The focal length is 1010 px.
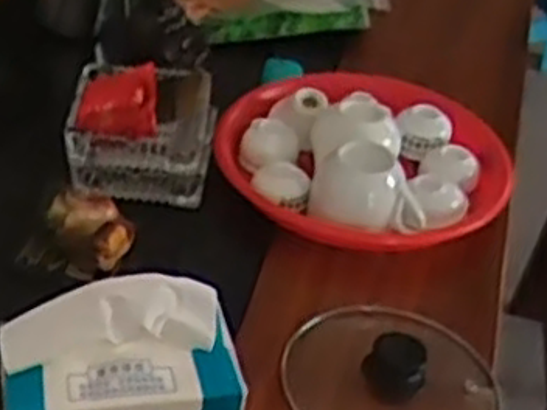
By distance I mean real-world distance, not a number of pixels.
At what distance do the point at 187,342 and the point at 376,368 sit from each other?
13.8 centimetres

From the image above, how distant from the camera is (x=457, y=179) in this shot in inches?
36.86

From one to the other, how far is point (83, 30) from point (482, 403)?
1.957 feet

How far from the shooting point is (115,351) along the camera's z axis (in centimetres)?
64.9

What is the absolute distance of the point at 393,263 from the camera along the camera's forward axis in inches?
33.66

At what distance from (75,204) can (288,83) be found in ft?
0.953

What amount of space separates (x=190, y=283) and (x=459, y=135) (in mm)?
377

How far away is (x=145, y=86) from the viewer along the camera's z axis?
0.898 m

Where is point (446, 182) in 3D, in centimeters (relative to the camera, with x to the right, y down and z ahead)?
(14.9, -1.9, 92.9)

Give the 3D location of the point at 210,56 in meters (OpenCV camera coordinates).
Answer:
(-0.064, -0.148, 1.027)

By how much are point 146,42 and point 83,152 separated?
208 mm

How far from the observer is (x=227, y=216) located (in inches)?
34.64

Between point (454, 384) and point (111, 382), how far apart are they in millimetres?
255

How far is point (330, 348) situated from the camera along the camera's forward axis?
817 millimetres

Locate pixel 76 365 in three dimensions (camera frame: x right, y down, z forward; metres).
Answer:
(-0.127, 0.104, 0.644)

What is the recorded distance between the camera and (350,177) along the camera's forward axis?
2.770 ft

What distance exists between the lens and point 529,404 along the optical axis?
1762mm

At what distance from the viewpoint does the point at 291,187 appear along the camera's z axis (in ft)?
2.867
